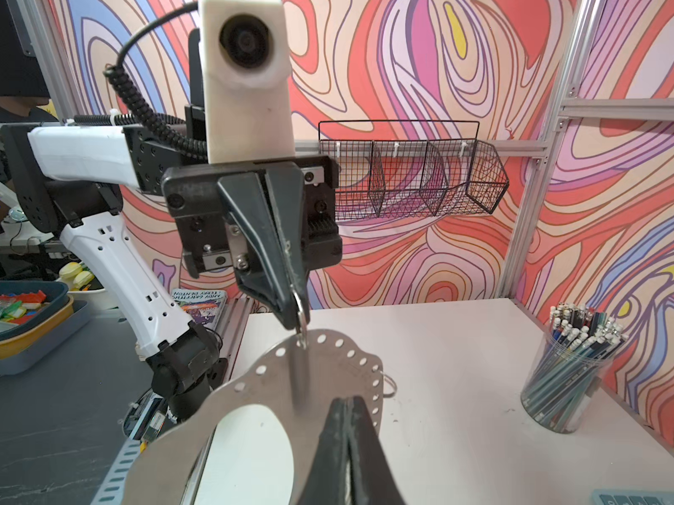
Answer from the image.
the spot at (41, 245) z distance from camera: 99.0 centimeters
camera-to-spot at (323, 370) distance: 12.5 centimeters
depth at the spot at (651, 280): 47.9 centimeters
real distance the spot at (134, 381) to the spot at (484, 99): 89.2 centimeters
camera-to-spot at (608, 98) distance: 53.7 centimeters
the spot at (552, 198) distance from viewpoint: 67.2 centimeters
